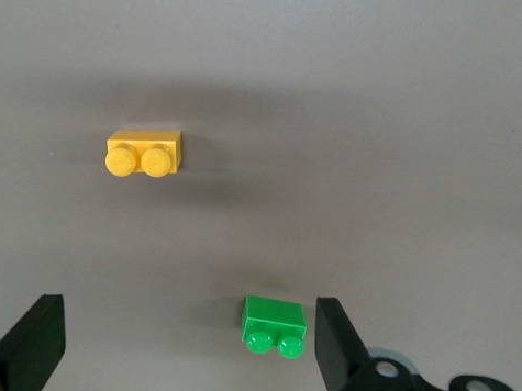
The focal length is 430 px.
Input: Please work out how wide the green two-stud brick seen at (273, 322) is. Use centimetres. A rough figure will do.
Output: 7 cm.
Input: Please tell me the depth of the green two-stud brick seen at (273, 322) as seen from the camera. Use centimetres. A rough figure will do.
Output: 44 cm.
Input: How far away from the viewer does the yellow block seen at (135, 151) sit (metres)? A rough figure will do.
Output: 0.38 m.
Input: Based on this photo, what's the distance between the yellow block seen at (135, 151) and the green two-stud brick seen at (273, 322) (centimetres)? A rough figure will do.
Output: 23 cm.
